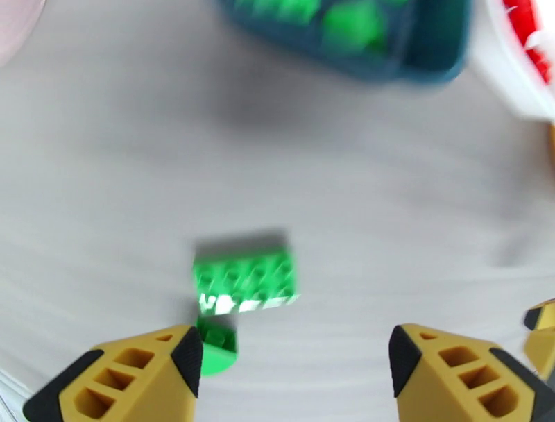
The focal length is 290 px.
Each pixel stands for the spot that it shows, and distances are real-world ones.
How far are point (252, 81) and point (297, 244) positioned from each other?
4.30 inches

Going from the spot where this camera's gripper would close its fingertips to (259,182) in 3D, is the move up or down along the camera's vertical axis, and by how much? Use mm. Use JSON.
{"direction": "up", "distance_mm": 64}

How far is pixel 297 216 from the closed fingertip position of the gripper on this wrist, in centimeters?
10.8

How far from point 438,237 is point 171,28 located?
25.6 centimetres

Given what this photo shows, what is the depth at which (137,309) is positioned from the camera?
7.00 inches

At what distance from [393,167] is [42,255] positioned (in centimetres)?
27.3

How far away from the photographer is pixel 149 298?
0.178 metres

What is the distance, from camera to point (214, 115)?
16.8 cm

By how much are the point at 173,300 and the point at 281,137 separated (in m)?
0.131

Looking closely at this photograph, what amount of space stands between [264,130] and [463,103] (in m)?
0.173

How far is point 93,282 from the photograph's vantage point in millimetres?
168

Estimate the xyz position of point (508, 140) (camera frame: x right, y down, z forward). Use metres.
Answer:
(0.227, -0.068, 0.221)

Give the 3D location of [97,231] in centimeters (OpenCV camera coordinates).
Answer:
(-12.6, 1.6, 16.4)

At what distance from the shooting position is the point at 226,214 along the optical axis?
0.180 m

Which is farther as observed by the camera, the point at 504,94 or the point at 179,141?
the point at 504,94

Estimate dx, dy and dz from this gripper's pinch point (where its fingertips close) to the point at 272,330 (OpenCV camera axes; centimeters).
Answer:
(-1.2, 4.2, 11.0)

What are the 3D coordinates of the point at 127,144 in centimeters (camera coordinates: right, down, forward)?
(-9.9, -3.9, 16.0)

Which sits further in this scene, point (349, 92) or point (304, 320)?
point (304, 320)

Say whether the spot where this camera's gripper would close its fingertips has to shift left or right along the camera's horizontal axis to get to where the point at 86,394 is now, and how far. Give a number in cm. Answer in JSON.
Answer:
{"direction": "left", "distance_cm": 5.1}

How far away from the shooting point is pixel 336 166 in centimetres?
18.9

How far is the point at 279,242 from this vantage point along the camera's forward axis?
19.0 centimetres

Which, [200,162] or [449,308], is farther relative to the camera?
[449,308]

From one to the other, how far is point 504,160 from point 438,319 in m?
0.170

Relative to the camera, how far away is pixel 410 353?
75mm

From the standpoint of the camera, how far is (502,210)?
0.763 feet
